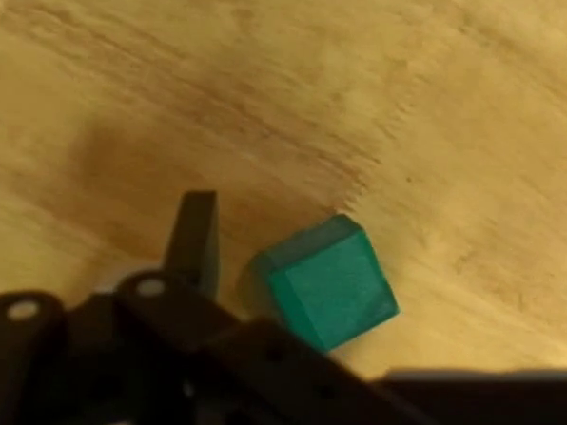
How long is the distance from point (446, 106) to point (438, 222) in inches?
1.62

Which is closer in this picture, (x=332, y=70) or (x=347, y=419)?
(x=347, y=419)

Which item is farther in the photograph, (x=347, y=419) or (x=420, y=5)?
(x=420, y=5)

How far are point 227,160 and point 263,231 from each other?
0.027m

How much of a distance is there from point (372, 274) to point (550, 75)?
0.102 m

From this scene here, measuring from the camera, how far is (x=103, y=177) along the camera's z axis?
0.222 meters

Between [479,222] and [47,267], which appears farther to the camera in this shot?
[479,222]

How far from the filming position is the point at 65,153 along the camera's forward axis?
21.8 cm

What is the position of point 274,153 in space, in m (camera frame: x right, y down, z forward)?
(-0.003, -0.020, 0.232)

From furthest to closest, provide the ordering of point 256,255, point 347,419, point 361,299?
1. point 256,255
2. point 361,299
3. point 347,419

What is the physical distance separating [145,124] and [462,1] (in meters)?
0.115

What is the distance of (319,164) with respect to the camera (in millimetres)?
236

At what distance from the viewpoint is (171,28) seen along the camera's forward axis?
21.7cm

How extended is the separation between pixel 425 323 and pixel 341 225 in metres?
0.058

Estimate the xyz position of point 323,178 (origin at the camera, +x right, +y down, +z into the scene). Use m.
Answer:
(0.014, -0.012, 0.237)

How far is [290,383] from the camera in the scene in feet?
0.283

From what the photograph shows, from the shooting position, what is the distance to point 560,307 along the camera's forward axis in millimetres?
267

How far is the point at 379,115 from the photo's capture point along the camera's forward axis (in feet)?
0.777

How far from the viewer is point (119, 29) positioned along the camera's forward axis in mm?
214

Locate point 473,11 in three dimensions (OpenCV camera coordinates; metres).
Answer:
(0.065, -0.069, 0.237)

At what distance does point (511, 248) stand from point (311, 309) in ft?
0.296

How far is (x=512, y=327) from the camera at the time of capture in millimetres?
264

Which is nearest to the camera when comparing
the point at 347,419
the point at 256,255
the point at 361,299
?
the point at 347,419
